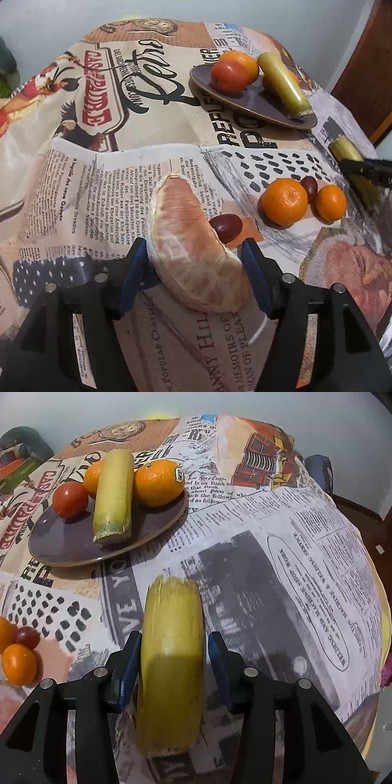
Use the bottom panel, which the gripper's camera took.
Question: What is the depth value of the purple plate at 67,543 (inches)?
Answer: 6.4

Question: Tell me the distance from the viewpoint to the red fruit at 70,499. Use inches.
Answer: 6.3

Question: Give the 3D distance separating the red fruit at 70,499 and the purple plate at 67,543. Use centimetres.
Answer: 5.5

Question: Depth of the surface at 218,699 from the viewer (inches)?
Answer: 4.0

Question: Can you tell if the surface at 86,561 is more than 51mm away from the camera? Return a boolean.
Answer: True

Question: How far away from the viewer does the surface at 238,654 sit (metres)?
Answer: 0.092

